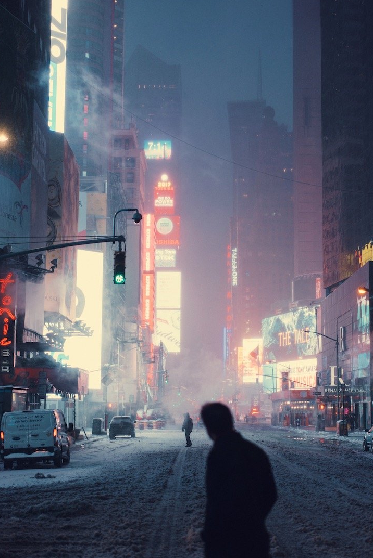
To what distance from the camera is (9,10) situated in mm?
62324

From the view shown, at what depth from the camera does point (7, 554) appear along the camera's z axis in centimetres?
1092

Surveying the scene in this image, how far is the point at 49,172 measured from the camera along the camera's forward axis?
7911cm

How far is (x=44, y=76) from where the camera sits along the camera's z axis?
68074 mm

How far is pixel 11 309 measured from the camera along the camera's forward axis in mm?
49145

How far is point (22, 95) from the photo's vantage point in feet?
187

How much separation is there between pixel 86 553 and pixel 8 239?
42.5 metres

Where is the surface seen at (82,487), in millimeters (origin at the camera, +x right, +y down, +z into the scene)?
(-2689, 5375, 20069)

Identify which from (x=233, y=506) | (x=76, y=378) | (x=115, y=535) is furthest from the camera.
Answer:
(x=76, y=378)

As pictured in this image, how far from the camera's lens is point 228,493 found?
5.33 meters

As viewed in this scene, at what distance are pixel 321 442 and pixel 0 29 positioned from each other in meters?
35.7

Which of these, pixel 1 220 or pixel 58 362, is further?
pixel 58 362

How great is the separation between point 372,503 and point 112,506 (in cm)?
550

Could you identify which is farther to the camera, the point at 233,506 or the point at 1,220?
the point at 1,220

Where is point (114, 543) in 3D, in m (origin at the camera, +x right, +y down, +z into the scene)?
(-1.08, 3.96, 11.69)

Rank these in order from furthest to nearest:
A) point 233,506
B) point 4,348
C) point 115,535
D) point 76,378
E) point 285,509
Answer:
1. point 76,378
2. point 4,348
3. point 285,509
4. point 115,535
5. point 233,506

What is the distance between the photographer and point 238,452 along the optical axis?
5410mm

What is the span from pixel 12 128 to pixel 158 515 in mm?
44252

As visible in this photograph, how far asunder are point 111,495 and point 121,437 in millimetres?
42918

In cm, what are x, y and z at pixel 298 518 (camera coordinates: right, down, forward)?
(205, 437, 1424)

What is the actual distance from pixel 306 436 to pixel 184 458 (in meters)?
36.9

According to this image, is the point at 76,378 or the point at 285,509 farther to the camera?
the point at 76,378

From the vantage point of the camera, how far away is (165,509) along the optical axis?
1563 centimetres
